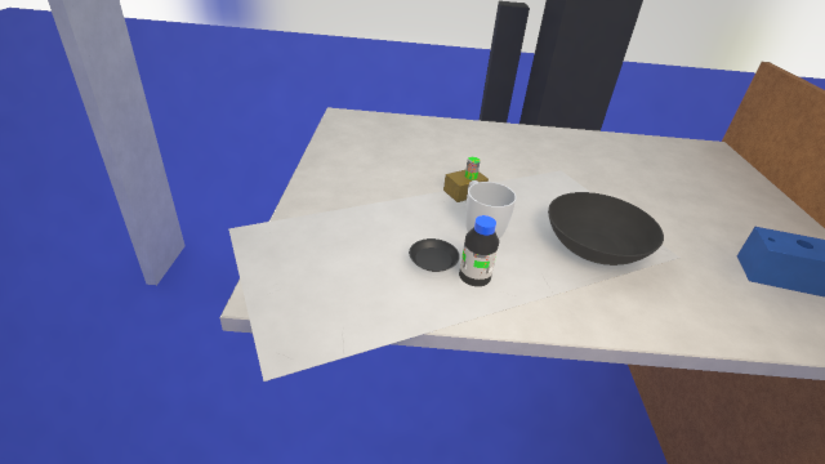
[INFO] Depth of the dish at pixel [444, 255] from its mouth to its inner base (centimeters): 1 cm
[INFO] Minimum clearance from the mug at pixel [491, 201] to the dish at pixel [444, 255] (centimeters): 6 cm
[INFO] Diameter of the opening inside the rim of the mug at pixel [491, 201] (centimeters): 8 cm
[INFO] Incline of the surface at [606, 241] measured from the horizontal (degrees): 2°
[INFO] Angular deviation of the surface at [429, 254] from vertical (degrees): 89°
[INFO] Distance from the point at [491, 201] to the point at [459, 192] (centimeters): 7 cm
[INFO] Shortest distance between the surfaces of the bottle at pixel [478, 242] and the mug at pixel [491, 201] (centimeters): 6 cm
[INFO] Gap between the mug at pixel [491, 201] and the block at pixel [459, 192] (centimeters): 2 cm
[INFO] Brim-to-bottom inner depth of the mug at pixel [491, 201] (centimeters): 7 cm
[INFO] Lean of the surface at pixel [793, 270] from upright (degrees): 0°
